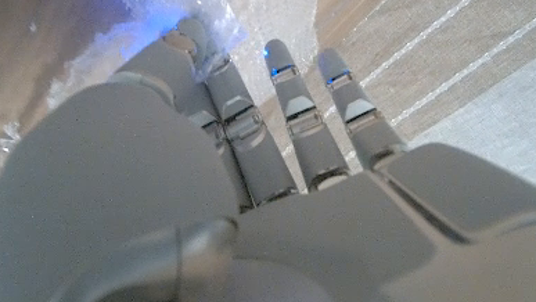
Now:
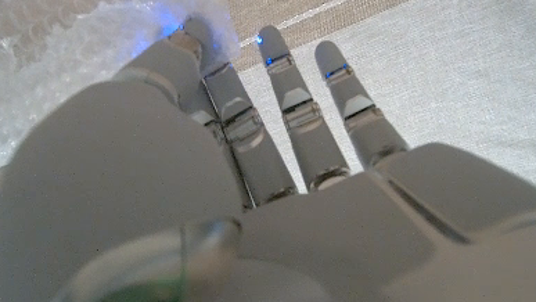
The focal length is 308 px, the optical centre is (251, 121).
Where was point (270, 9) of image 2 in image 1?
[399, 95]
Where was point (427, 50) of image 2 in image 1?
out of view
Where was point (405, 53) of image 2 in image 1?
out of view
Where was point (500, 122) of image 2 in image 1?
out of view
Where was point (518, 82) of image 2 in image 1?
out of view
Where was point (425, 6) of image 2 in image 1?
out of view
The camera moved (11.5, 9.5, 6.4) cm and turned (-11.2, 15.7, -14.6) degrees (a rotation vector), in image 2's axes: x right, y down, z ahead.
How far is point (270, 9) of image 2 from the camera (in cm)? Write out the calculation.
Match in image 1: (399, 95)
Lens distortion: small, but non-square pixels can throw off triangulation
Depth by eye ~ 68.1 cm
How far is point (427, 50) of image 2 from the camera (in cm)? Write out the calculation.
Match in image 1: out of view, so can't triangulate
Depth by eye ~ 64.7 cm
